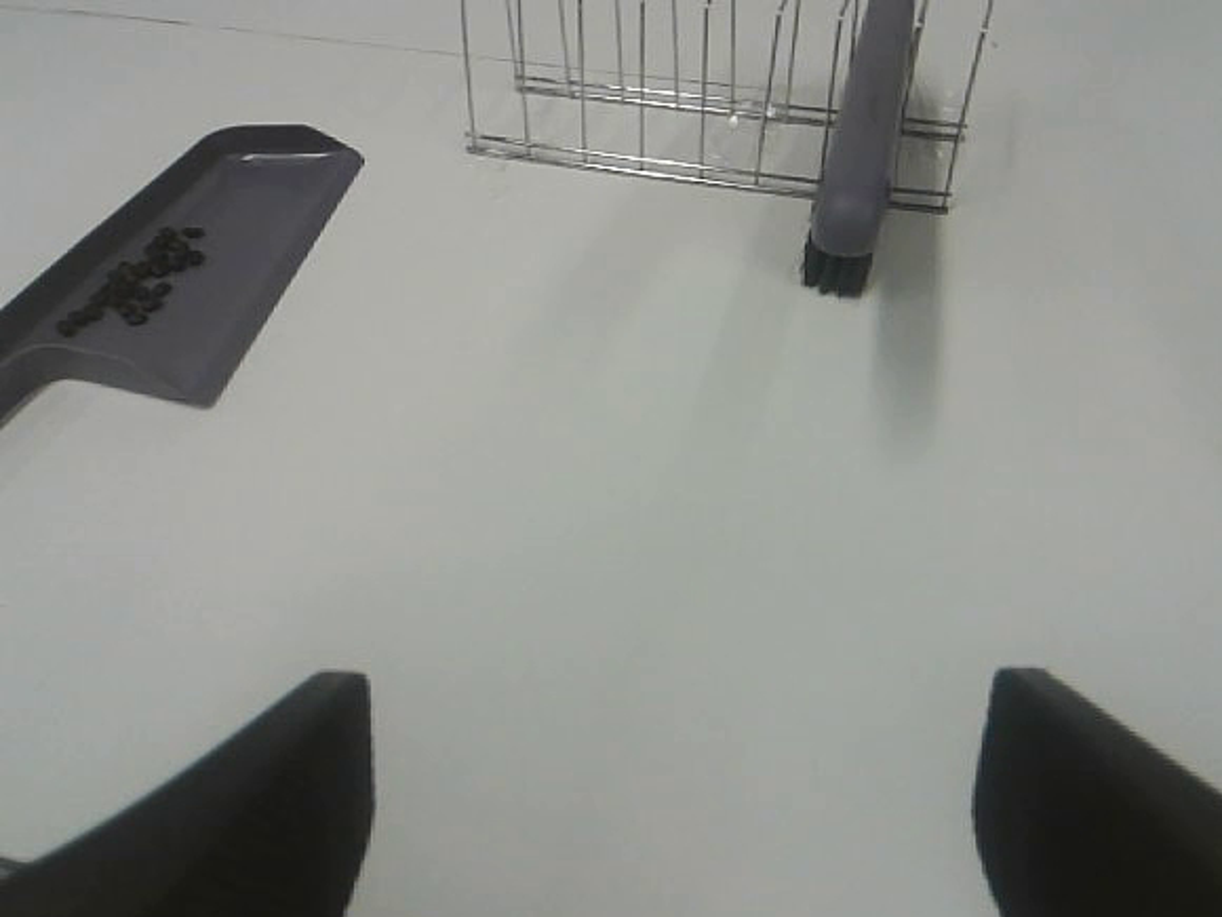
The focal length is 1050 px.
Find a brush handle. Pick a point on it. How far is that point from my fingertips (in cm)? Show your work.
Where the fingertips would meet: pixel (676, 743), depth ≈ 12.0 cm
Brush handle: pixel (850, 201), depth ≈ 42.4 cm
Forward = object depth - fingertip depth = 42.4 - 12.0 = 30.4 cm
Right of the fingertips ≈ 7.0 cm
Down from the fingertips ≈ -13.9 cm
Straight-line distance = sqrt(forward^2 + right^2 + down^2) = sqrt(30.4^2 + 7.0^2 + (-13.9)^2) = 34.2 cm
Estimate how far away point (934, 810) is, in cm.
37.6
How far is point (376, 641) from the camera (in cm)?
41.9
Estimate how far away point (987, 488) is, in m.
0.475
